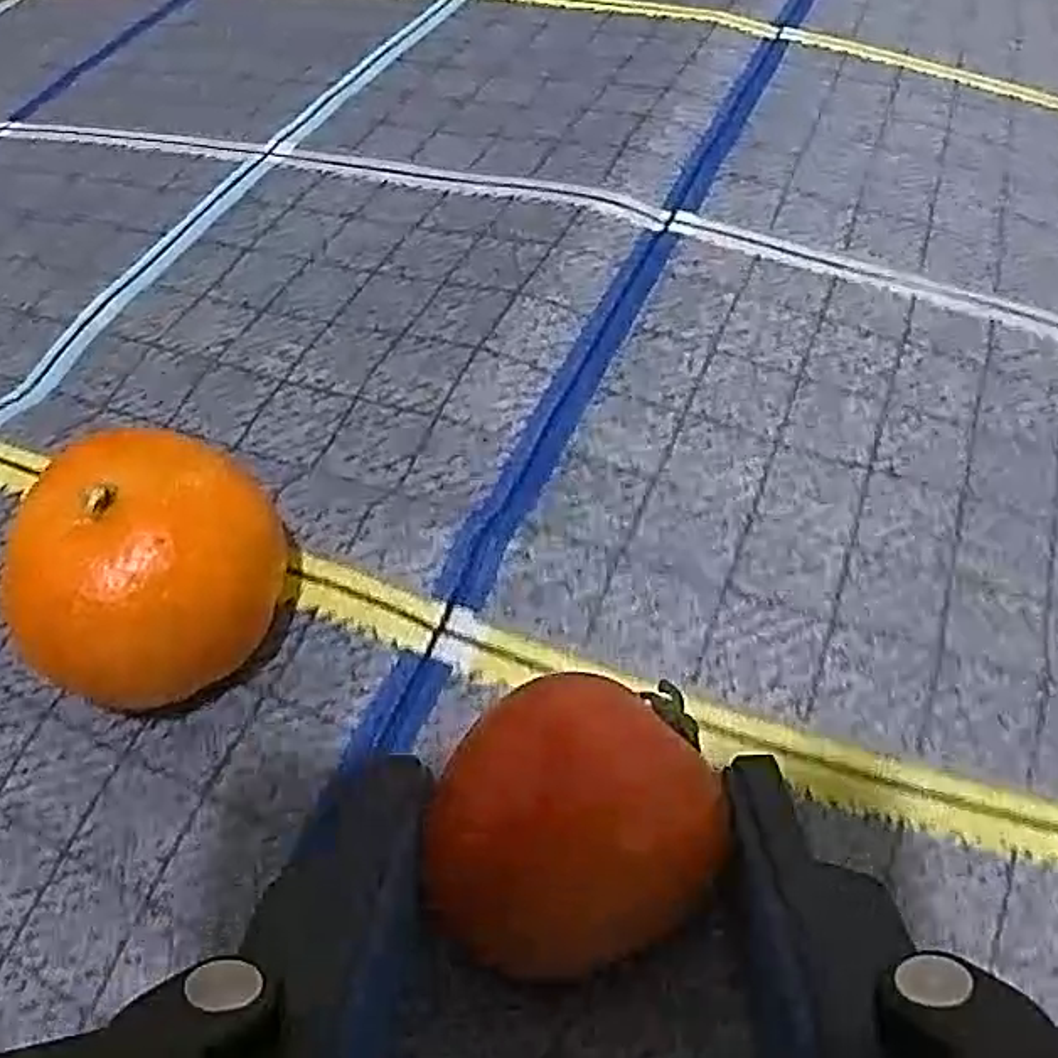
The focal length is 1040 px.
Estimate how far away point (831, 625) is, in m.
0.143
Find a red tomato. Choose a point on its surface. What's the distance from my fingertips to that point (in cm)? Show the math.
Where the fingertips would meet: pixel (577, 807), depth ≈ 12.9 cm
Red tomato: pixel (575, 844), depth ≈ 9.8 cm
Forward = object depth − fingertip depth = 9.8 − 12.9 = -3.1 cm
Right of the fingertips ≈ 0.0 cm
Down from the fingertips ≈ -0.5 cm
Total distance = √(forward² + right² + down²) = √((-3.1)² + 0.0² + (-0.5)²) = 3.1 cm
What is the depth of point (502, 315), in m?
0.188
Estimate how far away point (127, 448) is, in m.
0.128
